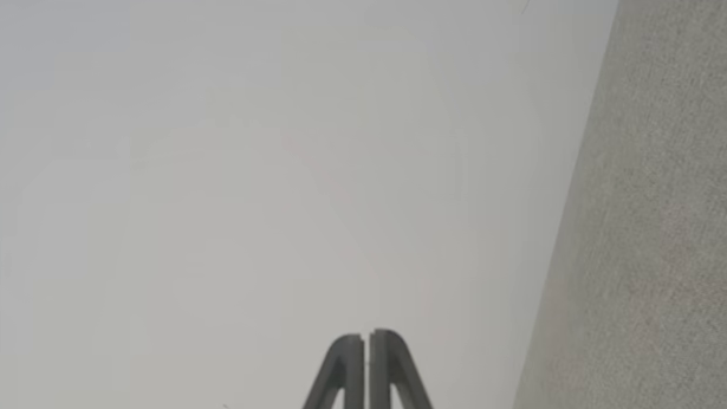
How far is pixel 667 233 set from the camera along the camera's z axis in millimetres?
261

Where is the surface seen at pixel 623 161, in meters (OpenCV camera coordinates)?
(0.140, -0.023, 0.317)

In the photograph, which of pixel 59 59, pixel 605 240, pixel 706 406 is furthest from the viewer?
pixel 59 59

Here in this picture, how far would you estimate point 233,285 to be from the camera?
2.065 feet

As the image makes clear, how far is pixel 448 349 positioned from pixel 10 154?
0.511 meters

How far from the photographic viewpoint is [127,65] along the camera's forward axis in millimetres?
530

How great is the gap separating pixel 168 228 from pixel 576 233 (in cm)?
39.9

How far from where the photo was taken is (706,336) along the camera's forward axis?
22.5 cm

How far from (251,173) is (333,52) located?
0.463 ft

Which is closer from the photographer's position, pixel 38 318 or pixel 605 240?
pixel 605 240

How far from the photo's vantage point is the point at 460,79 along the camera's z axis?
1.879 ft

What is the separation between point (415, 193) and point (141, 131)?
0.902 ft

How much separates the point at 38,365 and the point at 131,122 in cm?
31.2

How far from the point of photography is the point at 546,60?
22.40 inches

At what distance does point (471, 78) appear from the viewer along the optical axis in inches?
22.55

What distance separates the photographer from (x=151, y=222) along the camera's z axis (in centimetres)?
59.1

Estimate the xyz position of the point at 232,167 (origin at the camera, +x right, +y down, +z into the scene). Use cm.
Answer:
(-12.8, -3.7, 57.8)

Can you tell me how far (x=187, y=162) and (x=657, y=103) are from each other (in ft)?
1.388

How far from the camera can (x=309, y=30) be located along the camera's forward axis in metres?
0.535

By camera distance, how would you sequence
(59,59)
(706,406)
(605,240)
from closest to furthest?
(706,406), (605,240), (59,59)

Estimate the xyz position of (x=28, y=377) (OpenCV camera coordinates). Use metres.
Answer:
(-0.380, 0.196, 0.645)

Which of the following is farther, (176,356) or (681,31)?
(176,356)

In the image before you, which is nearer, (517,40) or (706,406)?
(706,406)
